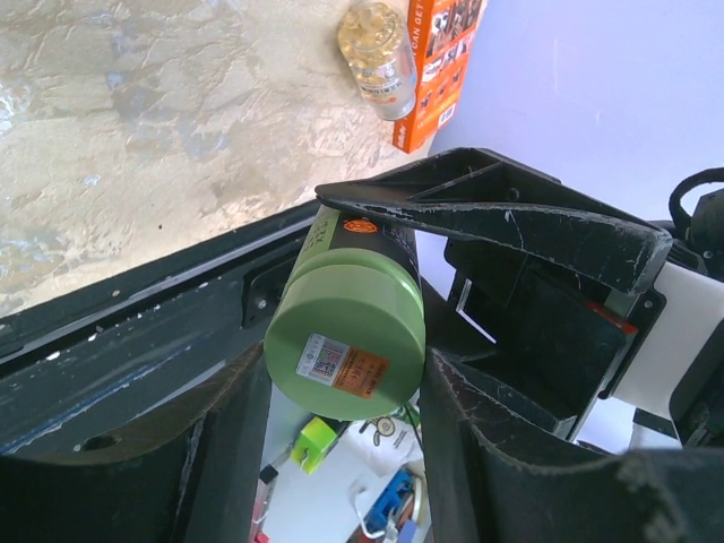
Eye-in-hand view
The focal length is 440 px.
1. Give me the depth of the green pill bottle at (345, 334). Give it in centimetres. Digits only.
12.6
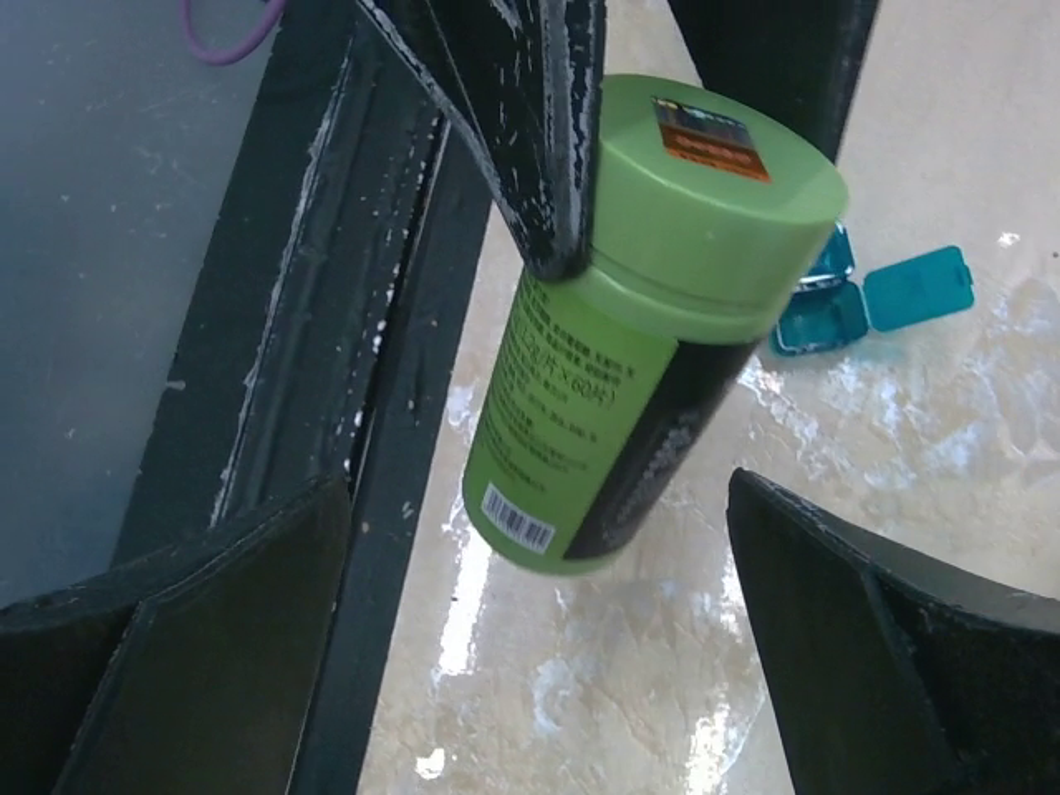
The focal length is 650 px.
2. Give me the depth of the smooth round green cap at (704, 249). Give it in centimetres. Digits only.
9.6
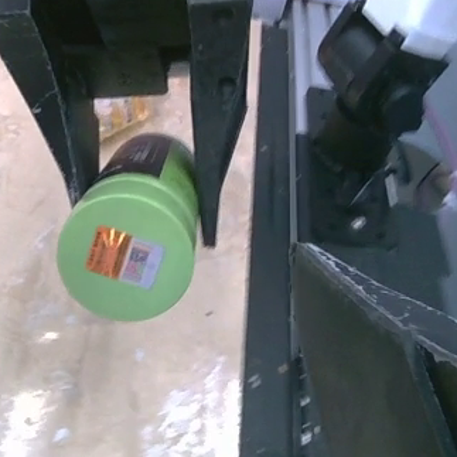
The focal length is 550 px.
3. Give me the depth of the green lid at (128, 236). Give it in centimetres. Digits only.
19.1
